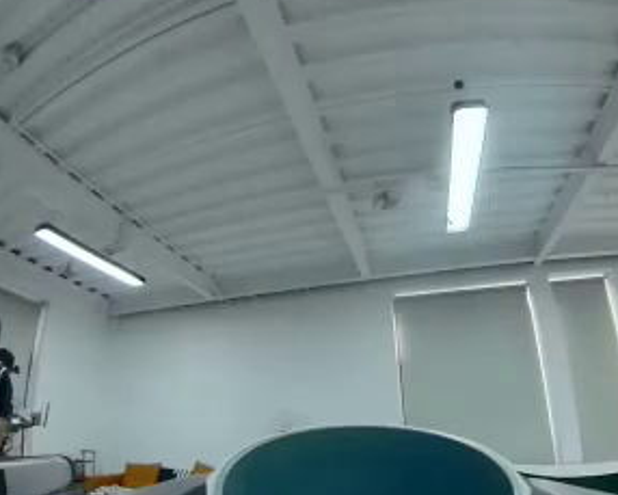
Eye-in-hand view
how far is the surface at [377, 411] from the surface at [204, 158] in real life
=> 3.16 metres.
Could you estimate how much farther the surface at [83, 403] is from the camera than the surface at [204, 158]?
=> 1.65 metres.
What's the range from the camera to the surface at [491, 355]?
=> 3.36 metres.
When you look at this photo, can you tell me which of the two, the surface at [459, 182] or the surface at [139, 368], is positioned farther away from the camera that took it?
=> The surface at [139, 368].
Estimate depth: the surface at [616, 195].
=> 2.57 metres.
